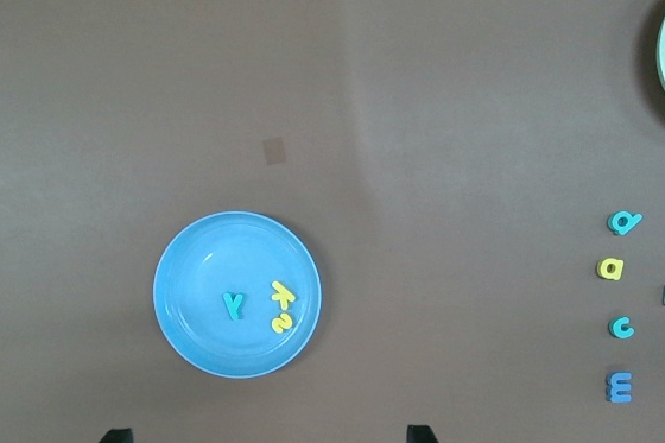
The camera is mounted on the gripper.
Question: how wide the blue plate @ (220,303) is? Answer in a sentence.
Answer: The true width of the blue plate @ (220,303) is 19.8 cm.

